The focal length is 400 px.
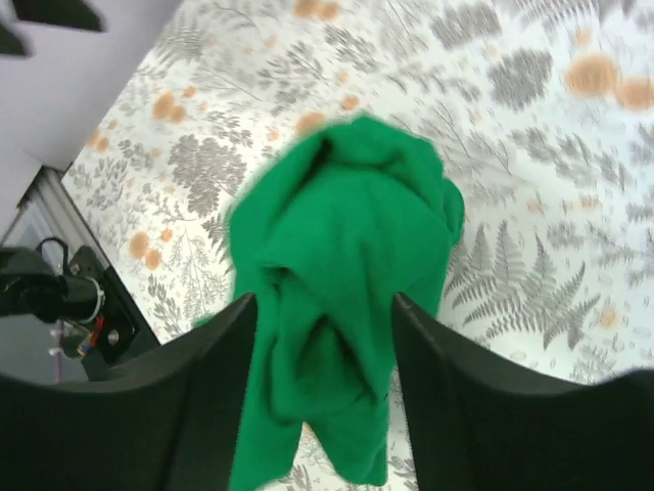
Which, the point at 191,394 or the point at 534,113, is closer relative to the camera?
the point at 191,394

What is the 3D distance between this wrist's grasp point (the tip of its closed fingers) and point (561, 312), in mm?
268

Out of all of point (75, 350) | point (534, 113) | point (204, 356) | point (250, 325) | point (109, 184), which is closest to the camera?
point (204, 356)

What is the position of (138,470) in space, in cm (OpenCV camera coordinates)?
(-3.0, 3.5, 6.3)

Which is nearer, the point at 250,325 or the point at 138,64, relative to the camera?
the point at 250,325

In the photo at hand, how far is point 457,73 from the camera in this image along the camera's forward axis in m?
0.415

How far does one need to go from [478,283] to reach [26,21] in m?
0.448

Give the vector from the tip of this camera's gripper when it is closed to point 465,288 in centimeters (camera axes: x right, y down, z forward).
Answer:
(12.8, 1.7, 21.8)

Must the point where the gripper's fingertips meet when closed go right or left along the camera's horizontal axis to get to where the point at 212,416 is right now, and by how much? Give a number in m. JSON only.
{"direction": "left", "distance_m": 0.025}

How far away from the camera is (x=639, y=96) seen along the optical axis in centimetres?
33.7

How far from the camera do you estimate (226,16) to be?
0.599m

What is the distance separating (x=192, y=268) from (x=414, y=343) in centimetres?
45.6

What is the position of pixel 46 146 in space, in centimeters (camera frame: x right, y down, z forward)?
(-50.4, -18.5, 71.2)

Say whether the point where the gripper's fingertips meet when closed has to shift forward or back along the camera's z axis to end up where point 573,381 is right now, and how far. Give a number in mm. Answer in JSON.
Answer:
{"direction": "forward", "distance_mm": 167}

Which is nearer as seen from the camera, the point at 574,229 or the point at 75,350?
the point at 574,229

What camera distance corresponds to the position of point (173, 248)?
54.6 centimetres

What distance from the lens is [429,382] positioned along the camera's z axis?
0.314 ft

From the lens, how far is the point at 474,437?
66 millimetres

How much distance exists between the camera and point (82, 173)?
0.683m

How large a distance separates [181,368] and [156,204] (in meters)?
0.553

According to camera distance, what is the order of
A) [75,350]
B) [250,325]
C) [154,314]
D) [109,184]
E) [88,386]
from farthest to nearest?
1. [109,184]
2. [75,350]
3. [154,314]
4. [250,325]
5. [88,386]

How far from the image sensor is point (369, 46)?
47.1 cm

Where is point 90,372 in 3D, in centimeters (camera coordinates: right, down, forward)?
(-34.1, 17.6, 57.2)

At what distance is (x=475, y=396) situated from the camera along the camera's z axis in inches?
2.58

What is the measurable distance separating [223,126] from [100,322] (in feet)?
1.077

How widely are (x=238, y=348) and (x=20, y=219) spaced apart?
0.835 metres

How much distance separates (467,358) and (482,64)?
0.404 metres
